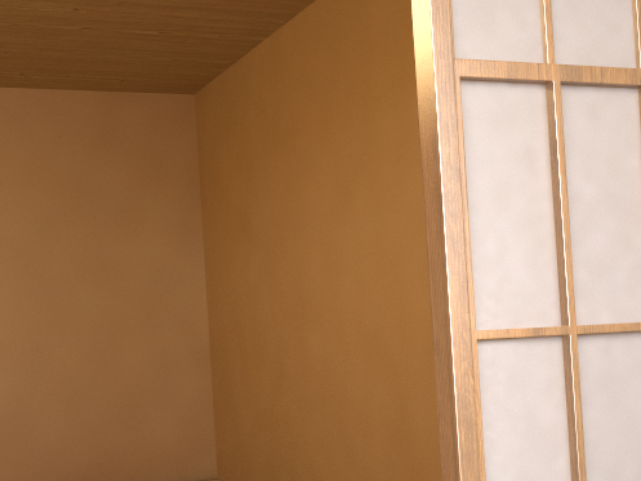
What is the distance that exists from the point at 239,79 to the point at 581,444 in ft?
18.6

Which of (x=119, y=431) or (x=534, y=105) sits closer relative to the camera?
(x=534, y=105)

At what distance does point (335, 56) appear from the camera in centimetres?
562

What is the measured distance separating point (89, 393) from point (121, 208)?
3.90 ft

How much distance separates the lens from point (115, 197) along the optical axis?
23.7ft

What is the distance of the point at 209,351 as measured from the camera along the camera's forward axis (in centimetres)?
735

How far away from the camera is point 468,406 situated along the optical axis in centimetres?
123

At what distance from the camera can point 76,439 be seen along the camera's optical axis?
22.7 feet

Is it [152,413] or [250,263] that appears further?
[152,413]

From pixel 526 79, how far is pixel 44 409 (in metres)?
5.98

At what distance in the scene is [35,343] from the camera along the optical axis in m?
6.89

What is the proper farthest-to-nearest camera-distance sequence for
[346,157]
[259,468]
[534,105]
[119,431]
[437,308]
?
[119,431]
[259,468]
[346,157]
[534,105]
[437,308]

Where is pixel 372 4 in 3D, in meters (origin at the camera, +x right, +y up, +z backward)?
(0.23, 1.05, -5.28)

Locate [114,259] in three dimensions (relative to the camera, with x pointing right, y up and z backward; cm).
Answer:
(-130, -12, -716)

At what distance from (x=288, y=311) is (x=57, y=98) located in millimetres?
2157

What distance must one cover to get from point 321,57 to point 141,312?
2.27 metres

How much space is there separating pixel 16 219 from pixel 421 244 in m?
3.07

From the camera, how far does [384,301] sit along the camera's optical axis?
518 centimetres

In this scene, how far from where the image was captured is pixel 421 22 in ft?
4.24

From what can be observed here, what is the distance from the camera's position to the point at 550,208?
2639mm

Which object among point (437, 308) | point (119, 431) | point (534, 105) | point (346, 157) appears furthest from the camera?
point (119, 431)

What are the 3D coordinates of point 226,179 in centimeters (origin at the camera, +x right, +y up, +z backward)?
(-58, 37, -702)
